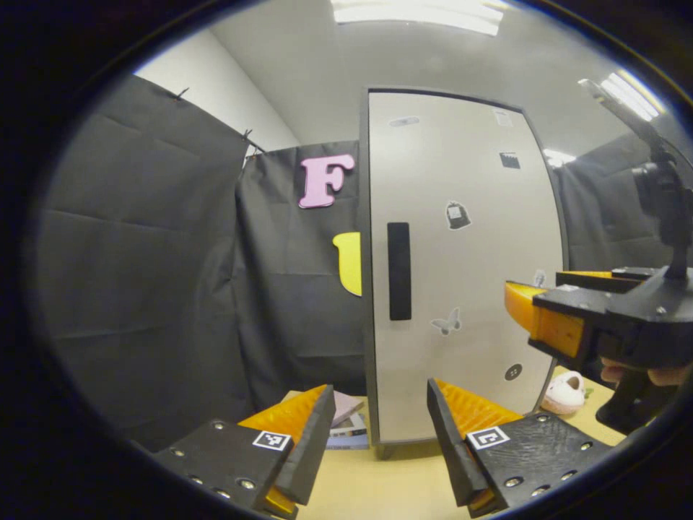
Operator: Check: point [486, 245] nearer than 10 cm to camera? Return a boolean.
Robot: false
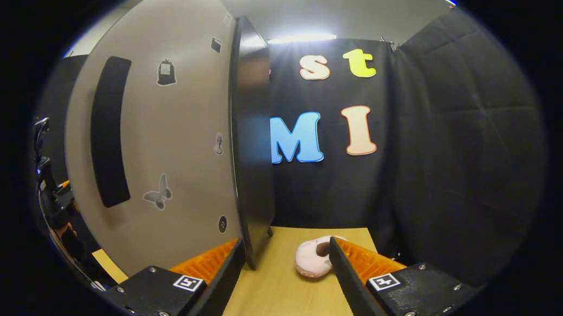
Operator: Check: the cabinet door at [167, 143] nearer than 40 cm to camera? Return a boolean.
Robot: true
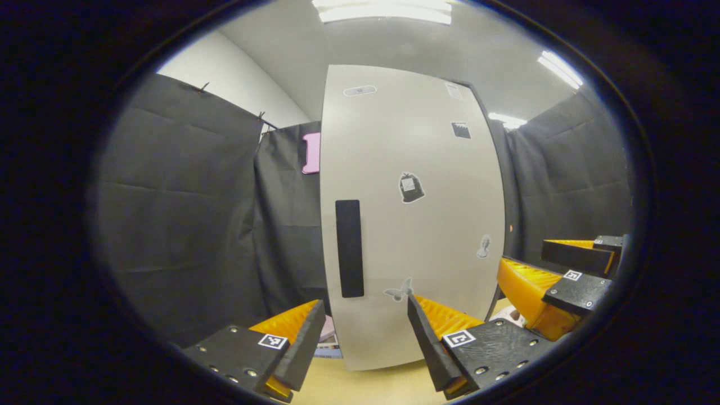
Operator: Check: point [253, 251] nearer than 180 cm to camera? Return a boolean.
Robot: true
